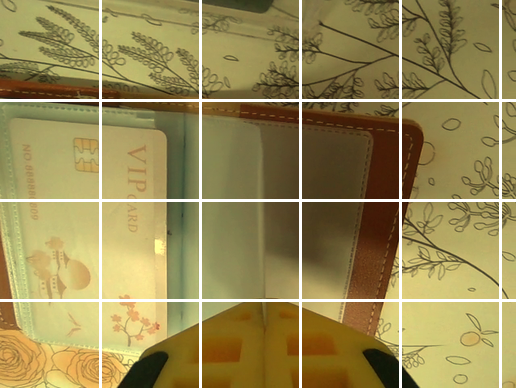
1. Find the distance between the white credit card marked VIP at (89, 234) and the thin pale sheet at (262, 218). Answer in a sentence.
A string stretched from the white credit card marked VIP at (89, 234) to the thin pale sheet at (262, 218) would measure 2.4 in.
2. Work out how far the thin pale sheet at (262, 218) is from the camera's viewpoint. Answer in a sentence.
The range from the camera to the thin pale sheet at (262, 218) is 4.5 in.
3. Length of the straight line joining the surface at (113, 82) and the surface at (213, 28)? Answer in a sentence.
The surface at (113, 82) and the surface at (213, 28) sit about 1.6 in from each other.
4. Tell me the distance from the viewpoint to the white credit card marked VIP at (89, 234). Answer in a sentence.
The photo places the white credit card marked VIP at (89, 234) at a depth of 4.4 in.
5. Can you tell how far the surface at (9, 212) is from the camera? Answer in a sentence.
The range from the camera to the surface at (9, 212) is 4.5 in.
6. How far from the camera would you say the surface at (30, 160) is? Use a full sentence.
The distance from the camera to the surface at (30, 160) comes out to 4.2 in.
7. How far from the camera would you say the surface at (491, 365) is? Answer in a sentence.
In camera coordinates, the surface at (491, 365) has a depth of 5.7 in.
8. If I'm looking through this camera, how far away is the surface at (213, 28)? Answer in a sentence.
The photo places the surface at (213, 28) at a depth of 4.1 in.
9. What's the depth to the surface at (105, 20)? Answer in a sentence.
From the lens, the surface at (105, 20) is about 4.1 in away.
